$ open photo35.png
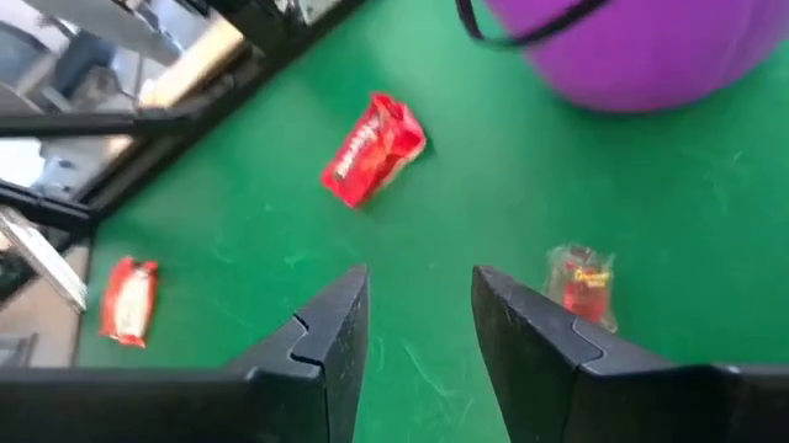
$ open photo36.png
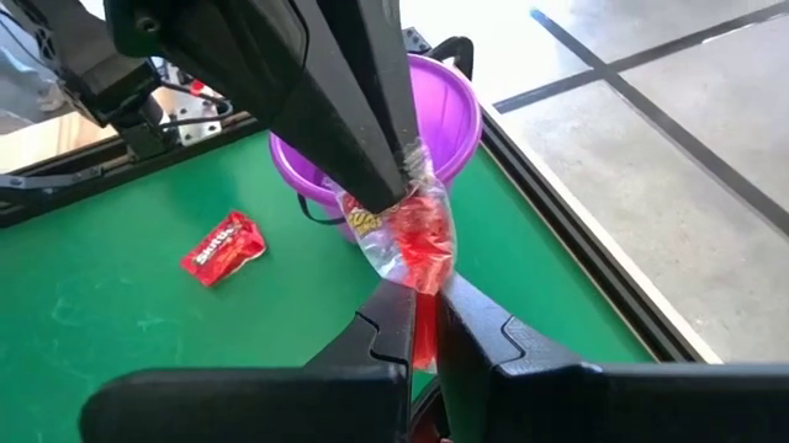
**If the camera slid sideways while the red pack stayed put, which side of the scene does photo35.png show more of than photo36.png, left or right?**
left

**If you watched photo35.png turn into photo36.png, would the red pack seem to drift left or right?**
left

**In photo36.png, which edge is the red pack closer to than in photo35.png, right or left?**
left

